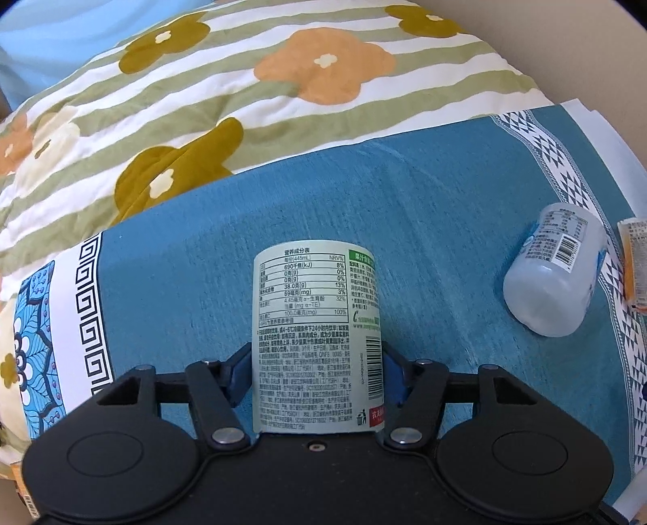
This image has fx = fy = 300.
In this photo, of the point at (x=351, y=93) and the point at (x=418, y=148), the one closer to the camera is the point at (x=418, y=148).
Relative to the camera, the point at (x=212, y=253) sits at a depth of 193 mm.
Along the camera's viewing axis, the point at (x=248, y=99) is 471 mm out.
